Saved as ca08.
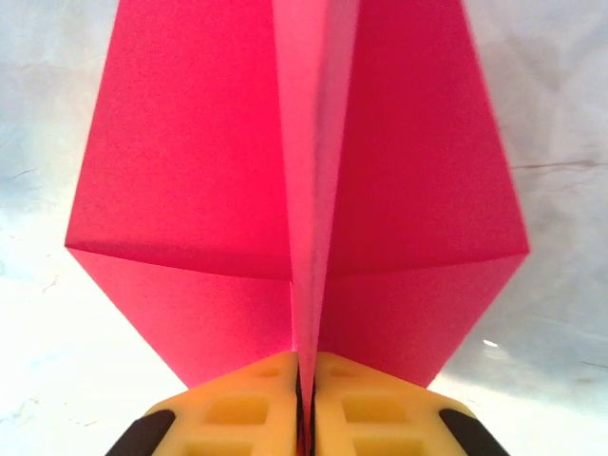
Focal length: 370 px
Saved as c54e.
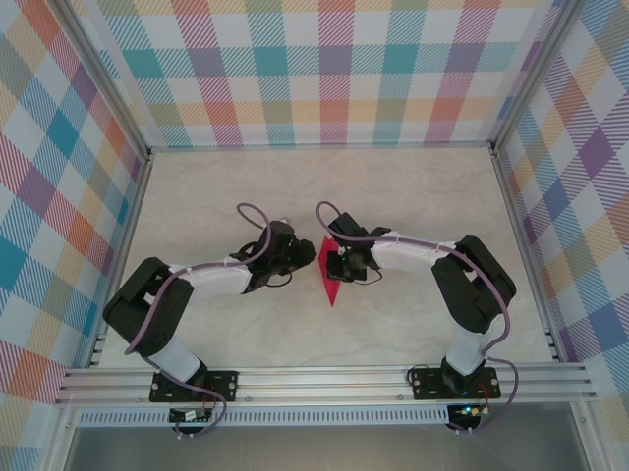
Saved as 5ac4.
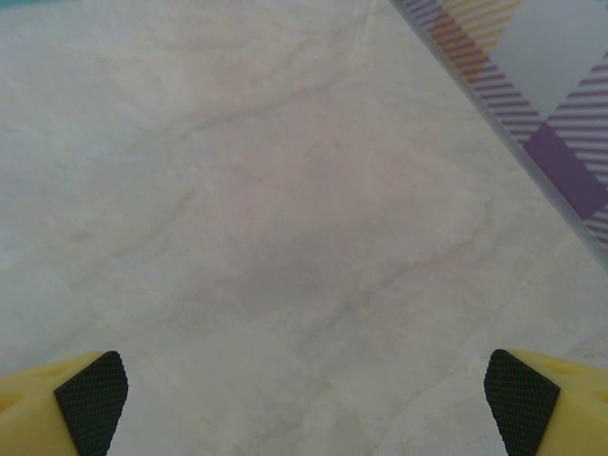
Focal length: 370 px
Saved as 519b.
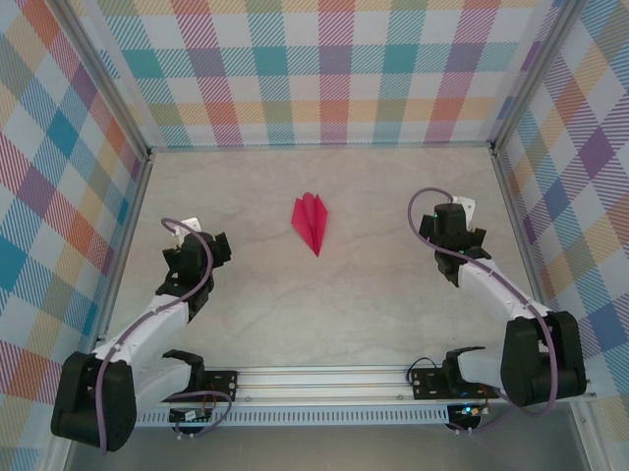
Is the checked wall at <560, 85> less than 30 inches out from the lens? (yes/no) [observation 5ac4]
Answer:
Yes
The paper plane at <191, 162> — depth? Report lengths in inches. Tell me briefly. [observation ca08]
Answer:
3.4 inches, roughly.
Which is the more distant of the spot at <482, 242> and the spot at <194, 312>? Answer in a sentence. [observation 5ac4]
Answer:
My answer is the spot at <482, 242>.
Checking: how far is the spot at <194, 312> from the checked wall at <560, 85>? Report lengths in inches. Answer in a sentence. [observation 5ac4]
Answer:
They're about 13.4 inches apart.
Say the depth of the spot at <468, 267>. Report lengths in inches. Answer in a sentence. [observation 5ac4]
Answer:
It's roughly 9.5 inches from the lens.
